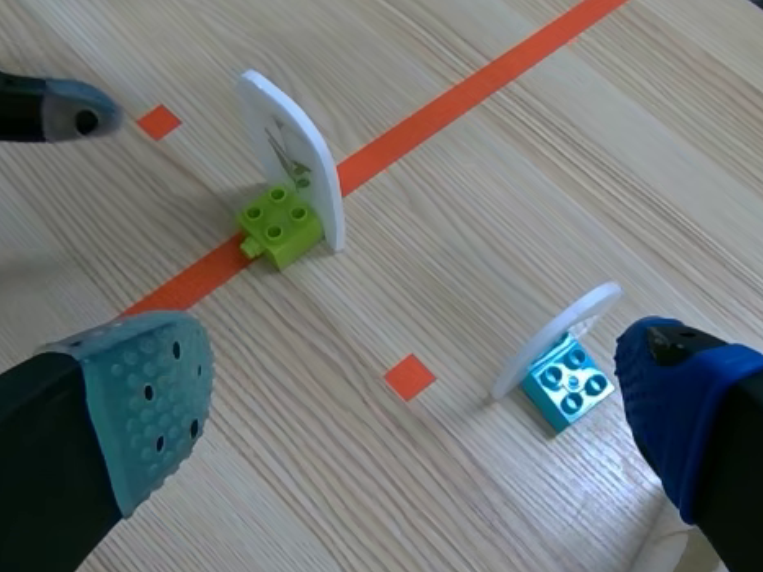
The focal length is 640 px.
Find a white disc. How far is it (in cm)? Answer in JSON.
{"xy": [288, 143], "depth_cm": 29.7}
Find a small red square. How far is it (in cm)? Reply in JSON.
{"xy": [407, 376], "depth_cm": 33.1}
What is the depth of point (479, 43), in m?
0.431
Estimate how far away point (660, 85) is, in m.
0.435
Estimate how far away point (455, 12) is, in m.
0.440
